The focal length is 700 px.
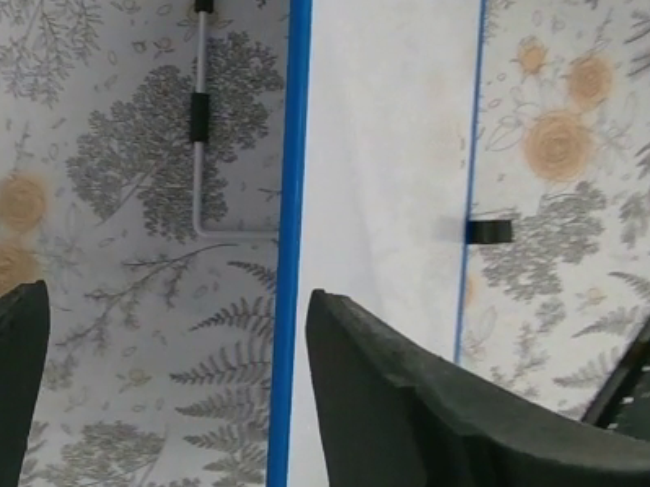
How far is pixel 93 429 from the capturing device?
37.8cm

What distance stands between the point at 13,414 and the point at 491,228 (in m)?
0.316

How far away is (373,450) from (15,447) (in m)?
0.070

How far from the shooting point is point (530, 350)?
44.8cm

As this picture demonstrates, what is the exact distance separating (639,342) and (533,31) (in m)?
0.198

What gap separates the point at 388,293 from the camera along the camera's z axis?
29.9cm

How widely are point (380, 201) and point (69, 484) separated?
24.5 centimetres

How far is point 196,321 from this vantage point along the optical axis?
1.274 ft

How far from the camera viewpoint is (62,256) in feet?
1.192

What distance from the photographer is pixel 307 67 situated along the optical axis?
0.205m

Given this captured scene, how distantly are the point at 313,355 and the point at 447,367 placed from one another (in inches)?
1.46

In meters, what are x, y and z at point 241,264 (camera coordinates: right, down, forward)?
(-0.047, 0.012, 0.392)

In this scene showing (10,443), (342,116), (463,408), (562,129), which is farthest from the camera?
(562,129)

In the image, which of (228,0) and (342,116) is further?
(228,0)

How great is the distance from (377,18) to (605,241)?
26.1 cm

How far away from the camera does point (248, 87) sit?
15.10 inches

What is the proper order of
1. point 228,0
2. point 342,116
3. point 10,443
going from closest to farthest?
point 10,443
point 342,116
point 228,0

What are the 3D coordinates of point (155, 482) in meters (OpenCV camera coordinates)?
(-0.096, 0.137, 0.391)

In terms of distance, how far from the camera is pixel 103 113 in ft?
1.187

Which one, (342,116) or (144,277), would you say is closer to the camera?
(342,116)

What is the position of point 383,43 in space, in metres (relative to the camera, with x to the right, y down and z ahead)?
(0.020, -0.073, 0.261)

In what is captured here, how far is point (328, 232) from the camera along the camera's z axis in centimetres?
23.3
